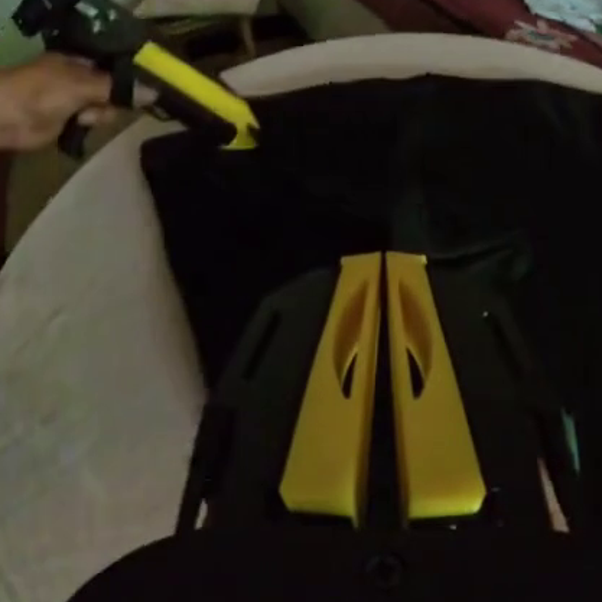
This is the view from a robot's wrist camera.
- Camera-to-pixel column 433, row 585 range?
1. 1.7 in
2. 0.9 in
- 1.
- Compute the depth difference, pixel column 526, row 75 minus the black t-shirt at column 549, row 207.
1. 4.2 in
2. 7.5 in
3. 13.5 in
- 1.
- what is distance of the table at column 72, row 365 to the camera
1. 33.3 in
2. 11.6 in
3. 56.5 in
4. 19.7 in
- 2.
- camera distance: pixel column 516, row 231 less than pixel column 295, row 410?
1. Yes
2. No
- 2.
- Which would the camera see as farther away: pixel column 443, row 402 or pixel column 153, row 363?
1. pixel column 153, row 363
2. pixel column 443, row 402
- 1.
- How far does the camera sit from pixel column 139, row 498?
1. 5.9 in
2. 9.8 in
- 2.
